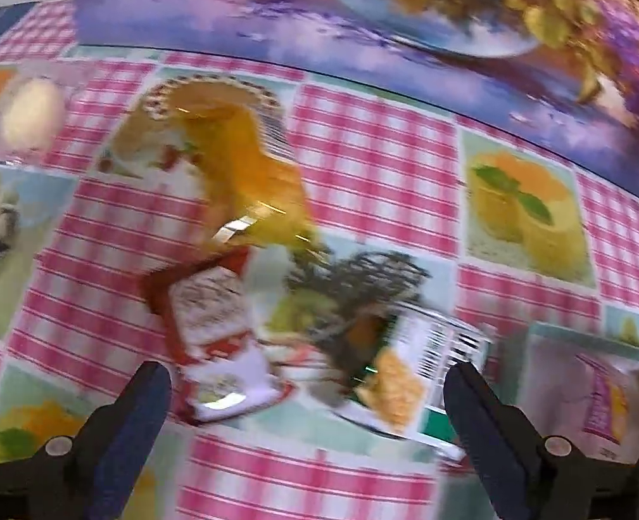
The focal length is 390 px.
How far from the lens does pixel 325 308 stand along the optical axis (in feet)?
0.668

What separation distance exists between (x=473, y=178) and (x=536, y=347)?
12.7cm

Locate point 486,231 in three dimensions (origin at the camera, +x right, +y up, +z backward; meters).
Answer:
(0.111, 0.019, -0.241)

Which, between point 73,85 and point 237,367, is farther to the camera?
point 73,85

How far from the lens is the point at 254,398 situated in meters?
0.156

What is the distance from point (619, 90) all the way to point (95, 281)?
0.407 meters

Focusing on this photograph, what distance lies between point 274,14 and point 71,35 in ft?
0.754

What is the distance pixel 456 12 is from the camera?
22.7 cm

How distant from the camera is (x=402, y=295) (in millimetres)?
212

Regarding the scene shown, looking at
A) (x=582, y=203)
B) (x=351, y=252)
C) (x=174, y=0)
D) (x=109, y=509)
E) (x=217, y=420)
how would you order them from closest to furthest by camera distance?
1. (x=109, y=509)
2. (x=217, y=420)
3. (x=351, y=252)
4. (x=174, y=0)
5. (x=582, y=203)

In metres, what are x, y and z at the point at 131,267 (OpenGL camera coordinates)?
(-0.104, -0.004, -0.198)

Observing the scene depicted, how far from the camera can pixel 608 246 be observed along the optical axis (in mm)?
255

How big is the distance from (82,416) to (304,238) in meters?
0.150

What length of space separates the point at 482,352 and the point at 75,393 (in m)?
0.208

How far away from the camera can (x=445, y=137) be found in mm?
273

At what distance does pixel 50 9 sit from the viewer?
314 mm

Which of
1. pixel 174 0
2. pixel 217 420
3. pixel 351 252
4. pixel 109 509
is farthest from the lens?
pixel 174 0

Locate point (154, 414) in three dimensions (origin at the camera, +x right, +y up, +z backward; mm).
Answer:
(-44, -42, -93)

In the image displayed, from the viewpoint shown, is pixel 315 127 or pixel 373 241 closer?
pixel 373 241

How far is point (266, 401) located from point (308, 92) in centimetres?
22.0

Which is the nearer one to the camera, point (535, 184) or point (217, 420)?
point (217, 420)

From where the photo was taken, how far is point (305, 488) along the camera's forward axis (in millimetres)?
162

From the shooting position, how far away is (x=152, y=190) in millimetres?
221
